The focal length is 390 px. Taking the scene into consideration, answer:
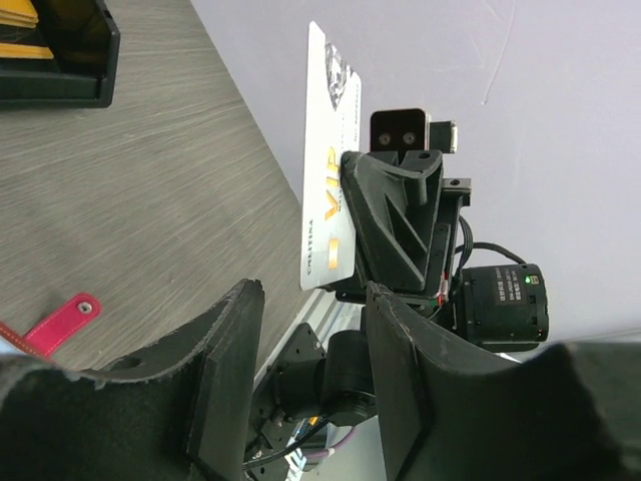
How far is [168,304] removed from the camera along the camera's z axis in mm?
379

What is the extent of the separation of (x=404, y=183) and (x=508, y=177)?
421 mm

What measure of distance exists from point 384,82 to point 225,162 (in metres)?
0.251

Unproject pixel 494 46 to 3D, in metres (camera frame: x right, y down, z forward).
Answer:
(0.220, -0.250, 0.496)

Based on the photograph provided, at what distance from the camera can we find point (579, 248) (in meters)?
0.570

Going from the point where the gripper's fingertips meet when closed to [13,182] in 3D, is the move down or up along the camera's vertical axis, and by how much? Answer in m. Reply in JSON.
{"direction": "up", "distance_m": 0.064}

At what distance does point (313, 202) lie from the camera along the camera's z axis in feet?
0.430

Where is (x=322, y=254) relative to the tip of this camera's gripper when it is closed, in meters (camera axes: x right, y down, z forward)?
(0.004, -0.014, -0.010)

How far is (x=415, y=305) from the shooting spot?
205 mm

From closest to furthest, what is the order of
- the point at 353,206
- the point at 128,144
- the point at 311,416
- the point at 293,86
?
the point at 353,206 < the point at 128,144 < the point at 311,416 < the point at 293,86

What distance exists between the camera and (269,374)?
45.3 cm

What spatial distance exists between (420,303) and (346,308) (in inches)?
18.64

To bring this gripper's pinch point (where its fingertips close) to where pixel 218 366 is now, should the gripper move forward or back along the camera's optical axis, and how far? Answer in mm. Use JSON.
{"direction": "back", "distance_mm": 67}

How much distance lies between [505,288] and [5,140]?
385 mm

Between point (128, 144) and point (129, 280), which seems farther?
point (128, 144)

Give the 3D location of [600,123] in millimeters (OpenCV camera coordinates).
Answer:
(355, -151, 494)

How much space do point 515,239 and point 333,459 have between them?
41.1 centimetres

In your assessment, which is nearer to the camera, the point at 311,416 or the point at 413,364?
the point at 413,364

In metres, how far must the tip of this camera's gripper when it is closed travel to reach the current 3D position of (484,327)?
0.158

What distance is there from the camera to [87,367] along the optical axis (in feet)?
0.986

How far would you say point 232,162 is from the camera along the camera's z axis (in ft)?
1.740

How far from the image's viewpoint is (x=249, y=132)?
1.933ft

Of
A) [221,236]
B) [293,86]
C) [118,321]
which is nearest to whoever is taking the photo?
[118,321]

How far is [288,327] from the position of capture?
20.63 inches

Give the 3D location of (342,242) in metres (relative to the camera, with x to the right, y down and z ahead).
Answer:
(0.008, 0.000, 0.158)

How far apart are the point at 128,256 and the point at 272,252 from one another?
0.217m

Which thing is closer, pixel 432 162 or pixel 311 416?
pixel 432 162
